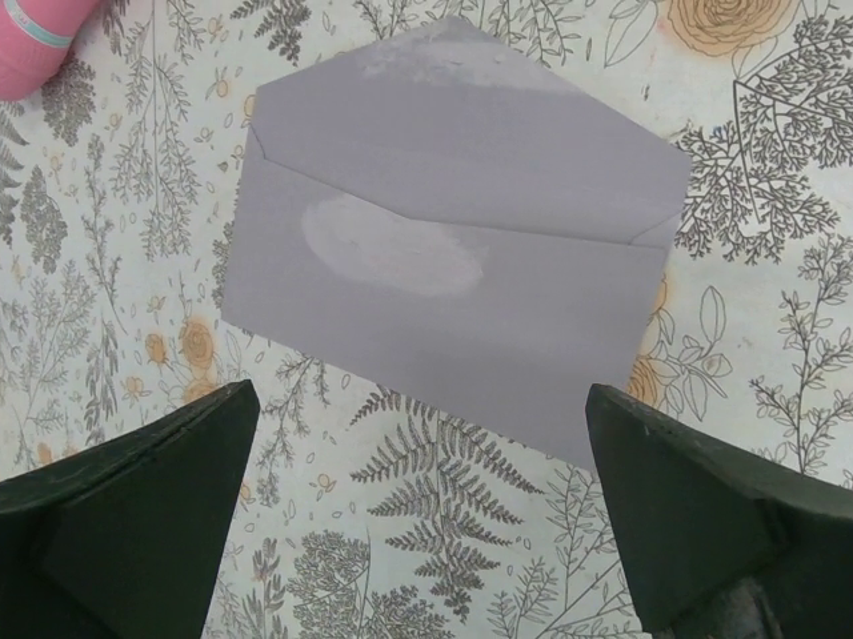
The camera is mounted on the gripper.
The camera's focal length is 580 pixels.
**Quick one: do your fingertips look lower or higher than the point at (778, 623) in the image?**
The fingertips are higher in the image.

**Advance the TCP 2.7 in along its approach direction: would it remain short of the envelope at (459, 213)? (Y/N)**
Y

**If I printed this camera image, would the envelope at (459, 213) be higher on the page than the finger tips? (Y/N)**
Y.

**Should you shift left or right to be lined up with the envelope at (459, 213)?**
Right, I think.

